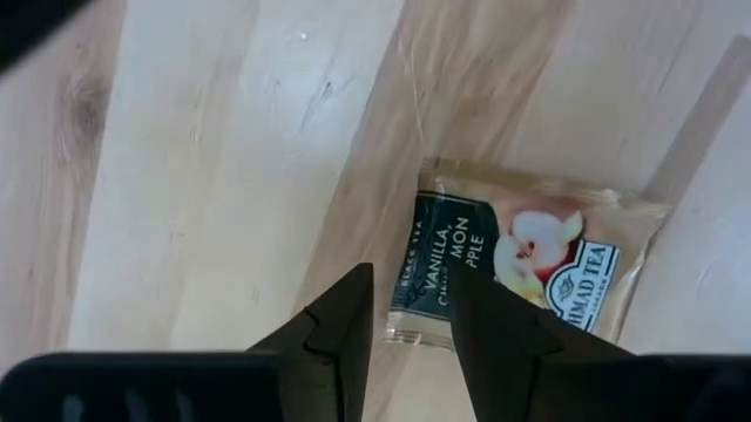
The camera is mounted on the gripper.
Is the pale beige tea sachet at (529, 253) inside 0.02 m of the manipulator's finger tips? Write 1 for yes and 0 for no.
0

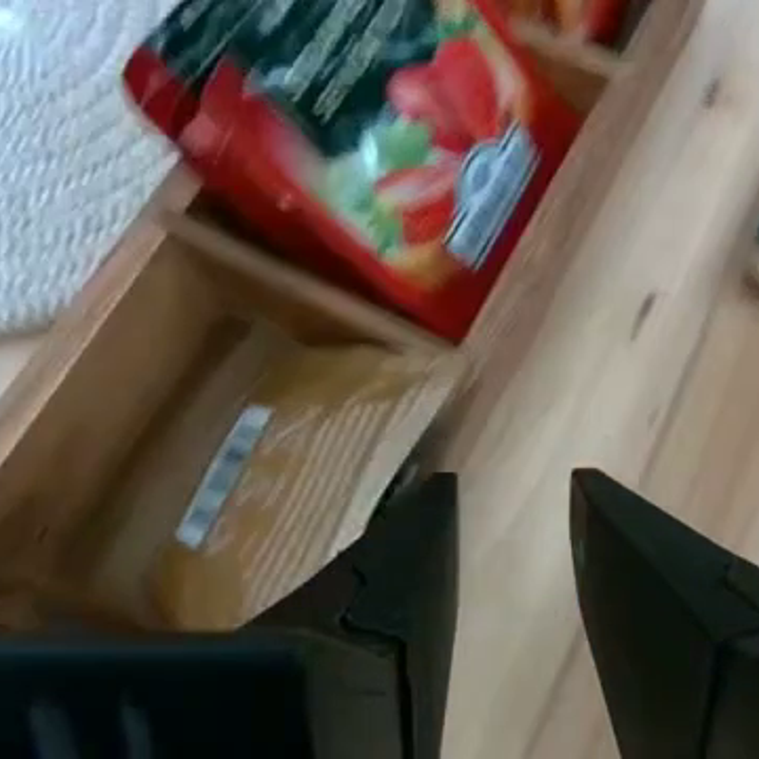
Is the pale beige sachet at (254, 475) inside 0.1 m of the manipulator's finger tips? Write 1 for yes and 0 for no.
1

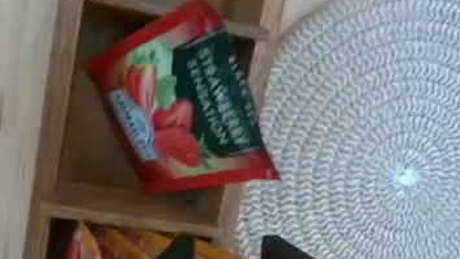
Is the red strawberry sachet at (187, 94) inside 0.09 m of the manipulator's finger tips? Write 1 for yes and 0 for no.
1

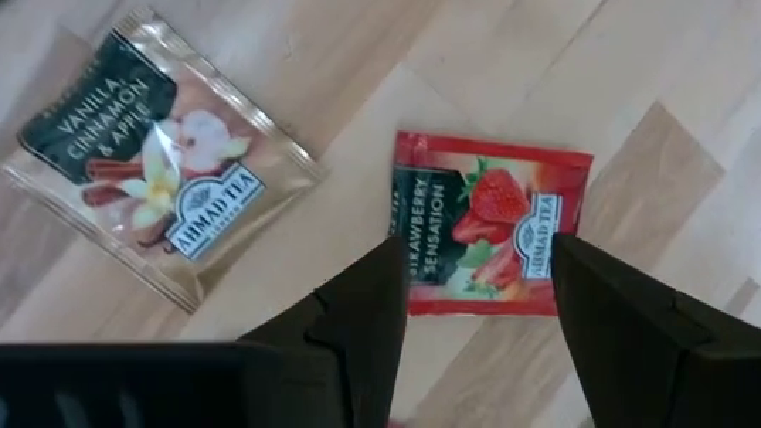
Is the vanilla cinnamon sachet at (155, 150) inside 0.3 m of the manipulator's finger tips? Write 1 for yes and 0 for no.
1

